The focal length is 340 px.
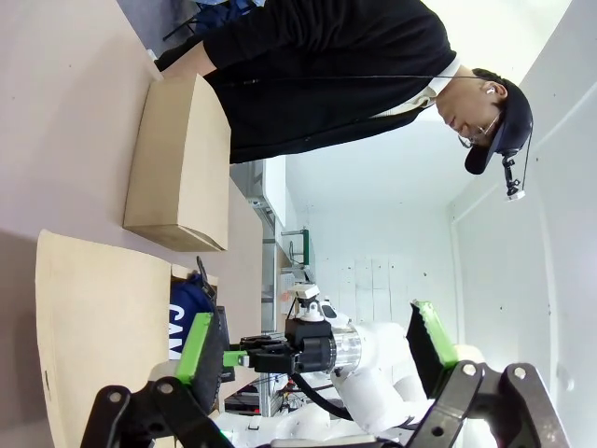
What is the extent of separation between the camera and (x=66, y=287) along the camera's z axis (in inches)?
8.77

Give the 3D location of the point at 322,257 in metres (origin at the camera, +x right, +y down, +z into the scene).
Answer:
(0.298, 0.350, 4.185)

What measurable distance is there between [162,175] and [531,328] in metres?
2.72

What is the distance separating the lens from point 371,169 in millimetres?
3584

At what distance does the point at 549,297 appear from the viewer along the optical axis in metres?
1.91

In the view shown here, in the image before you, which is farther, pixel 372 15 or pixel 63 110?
pixel 372 15

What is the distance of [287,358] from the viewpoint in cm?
47.4

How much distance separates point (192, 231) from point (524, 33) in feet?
8.57

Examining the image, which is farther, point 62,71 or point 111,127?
point 111,127

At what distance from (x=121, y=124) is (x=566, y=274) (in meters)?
2.47

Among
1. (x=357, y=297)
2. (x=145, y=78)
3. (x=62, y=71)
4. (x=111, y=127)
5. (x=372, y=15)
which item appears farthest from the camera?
(x=357, y=297)

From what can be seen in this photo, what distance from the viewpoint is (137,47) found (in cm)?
43.3

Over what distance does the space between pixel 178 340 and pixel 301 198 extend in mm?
3892

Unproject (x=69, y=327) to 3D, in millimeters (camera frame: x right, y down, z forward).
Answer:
(-181, 78, 217)

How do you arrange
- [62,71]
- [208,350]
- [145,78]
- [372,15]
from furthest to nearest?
[372,15]
[145,78]
[62,71]
[208,350]

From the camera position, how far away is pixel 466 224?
350.8 centimetres

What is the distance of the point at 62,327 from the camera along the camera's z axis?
0.21 meters

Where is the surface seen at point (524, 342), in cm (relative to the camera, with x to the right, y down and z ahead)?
(180.2, 90.0, 216.4)

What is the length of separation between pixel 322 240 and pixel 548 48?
3301 millimetres

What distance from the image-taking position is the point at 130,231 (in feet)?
1.43

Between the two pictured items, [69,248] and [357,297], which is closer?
[69,248]

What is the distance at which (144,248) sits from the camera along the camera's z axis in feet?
1.54

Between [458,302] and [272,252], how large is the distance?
264.3cm
